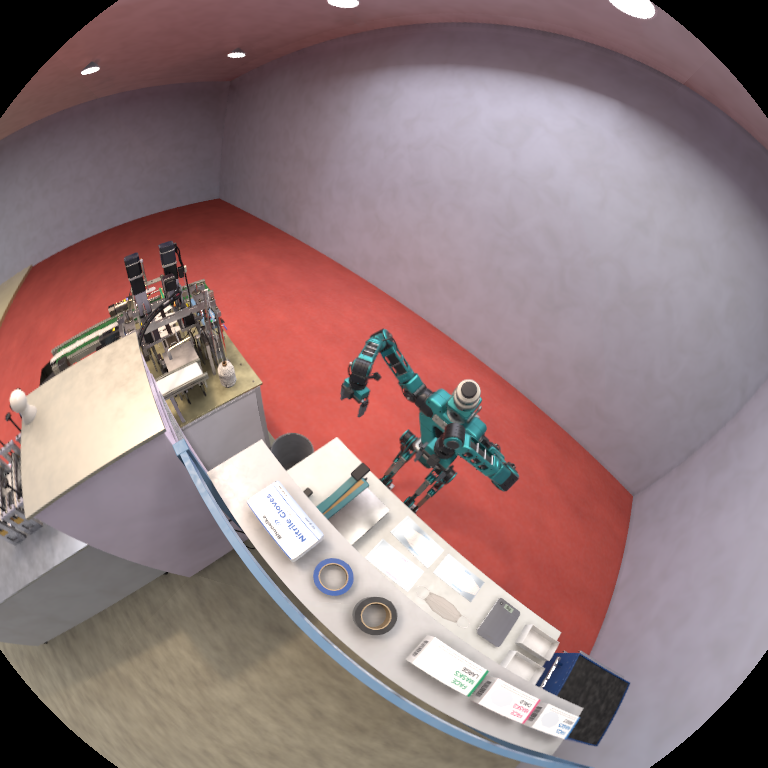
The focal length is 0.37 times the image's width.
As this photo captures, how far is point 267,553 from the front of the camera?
2.145 ft

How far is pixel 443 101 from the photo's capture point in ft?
7.128

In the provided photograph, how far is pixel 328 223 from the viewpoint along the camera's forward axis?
4513 millimetres

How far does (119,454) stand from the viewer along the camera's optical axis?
500 mm

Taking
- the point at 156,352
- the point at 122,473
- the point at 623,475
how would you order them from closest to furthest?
the point at 122,473 → the point at 156,352 → the point at 623,475

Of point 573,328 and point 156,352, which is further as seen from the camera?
point 573,328

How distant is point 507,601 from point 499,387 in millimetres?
2791

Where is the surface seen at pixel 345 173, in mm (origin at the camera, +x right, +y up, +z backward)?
(-636, 3478, -3717)

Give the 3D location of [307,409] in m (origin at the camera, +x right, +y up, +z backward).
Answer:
(-0.715, -0.238, -2.556)

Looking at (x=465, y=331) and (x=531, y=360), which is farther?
(x=465, y=331)

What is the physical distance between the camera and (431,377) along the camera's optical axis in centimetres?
325.0

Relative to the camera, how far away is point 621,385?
2426 mm

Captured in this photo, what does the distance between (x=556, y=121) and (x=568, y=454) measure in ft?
12.666

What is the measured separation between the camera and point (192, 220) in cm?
549.6

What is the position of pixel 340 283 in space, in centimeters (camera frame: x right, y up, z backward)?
(-69.8, 161.3, -428.5)

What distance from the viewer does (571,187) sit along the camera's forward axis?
191.9cm

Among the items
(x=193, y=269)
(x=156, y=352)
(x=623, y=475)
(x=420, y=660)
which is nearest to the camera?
(x=420, y=660)

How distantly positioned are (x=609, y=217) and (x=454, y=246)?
1.953 meters

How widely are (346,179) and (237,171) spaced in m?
5.171

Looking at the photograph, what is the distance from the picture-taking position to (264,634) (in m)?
1.213

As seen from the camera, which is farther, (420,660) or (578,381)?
(578,381)

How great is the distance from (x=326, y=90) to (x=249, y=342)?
15.565 ft

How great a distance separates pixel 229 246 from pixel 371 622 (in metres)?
6.096
